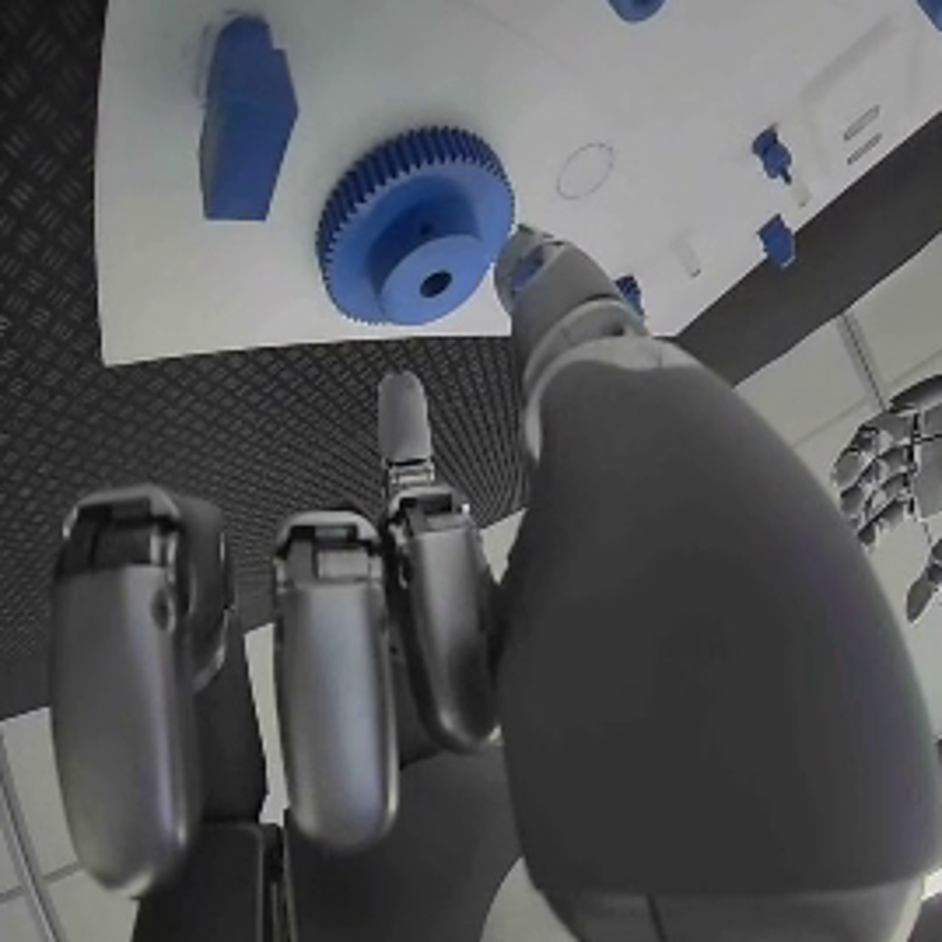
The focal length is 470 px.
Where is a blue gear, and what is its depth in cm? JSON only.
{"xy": [418, 222], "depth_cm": 11.6}
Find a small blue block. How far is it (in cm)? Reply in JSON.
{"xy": [243, 110], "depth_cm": 5.9}
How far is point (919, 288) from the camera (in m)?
1.07
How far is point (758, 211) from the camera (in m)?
0.26
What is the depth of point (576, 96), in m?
0.12
